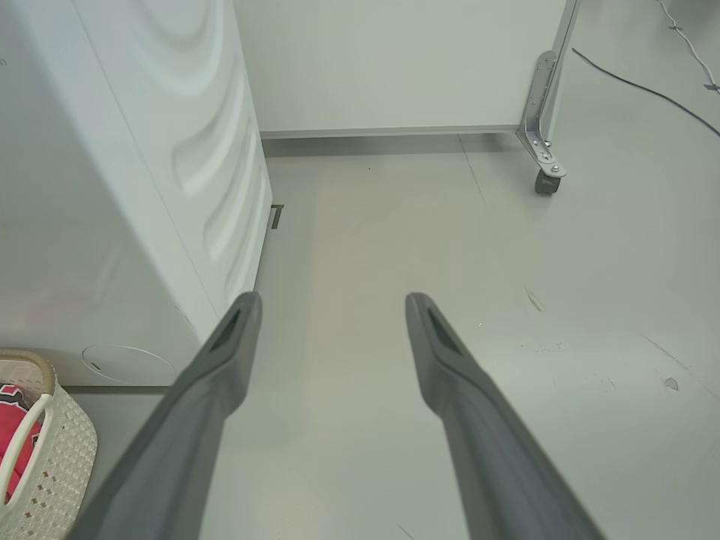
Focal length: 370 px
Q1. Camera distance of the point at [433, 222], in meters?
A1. 0.794

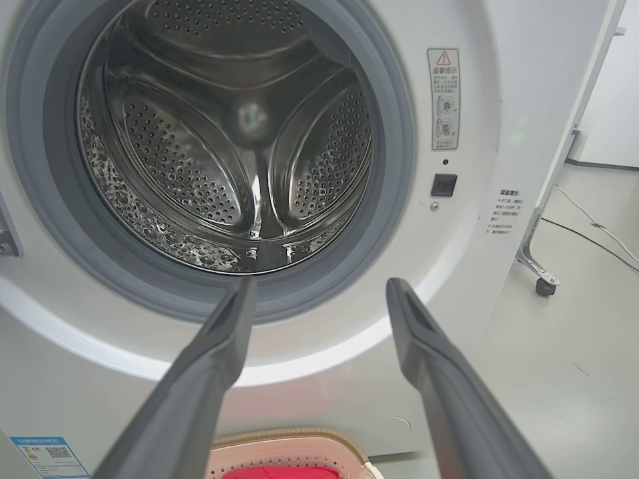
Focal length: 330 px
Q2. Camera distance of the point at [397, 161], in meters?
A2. 0.288

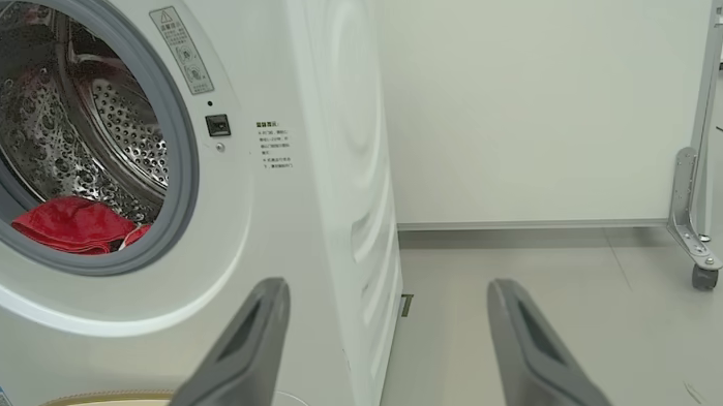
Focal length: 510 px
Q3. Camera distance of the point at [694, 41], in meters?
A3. 0.982

